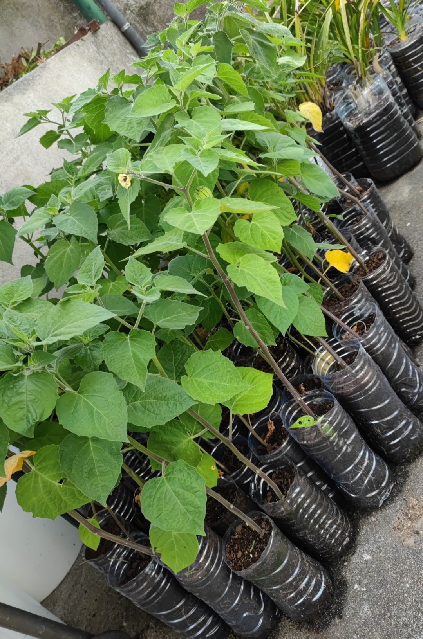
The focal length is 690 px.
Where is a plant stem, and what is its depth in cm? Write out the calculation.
Location: (251, 329)
Edge pixels: (203, 235), (315, 417)
Apparent size = sqrt((315 - 203)^2 + (417 - 235)^2) = 214 px
True size: about 30.7 cm
Depth = focal length * true size / apparent size = 690 * 30.7 / 214 = 99.0 cm
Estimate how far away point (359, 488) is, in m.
1.144
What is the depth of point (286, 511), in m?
1.072
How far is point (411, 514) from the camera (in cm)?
112.9
